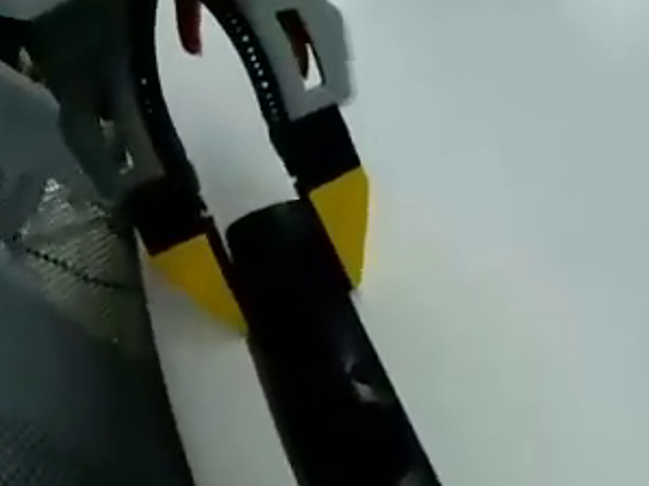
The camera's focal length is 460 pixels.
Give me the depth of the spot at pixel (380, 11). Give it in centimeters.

roughly 32.3 centimeters

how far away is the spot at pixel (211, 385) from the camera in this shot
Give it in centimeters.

roughly 16.8 centimeters

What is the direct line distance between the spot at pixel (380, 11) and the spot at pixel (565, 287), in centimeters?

roughly 25.9 centimeters

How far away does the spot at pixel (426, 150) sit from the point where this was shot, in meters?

roughly 0.222 meters

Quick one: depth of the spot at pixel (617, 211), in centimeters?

roughly 18.3 centimeters

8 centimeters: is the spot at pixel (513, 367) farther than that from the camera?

yes

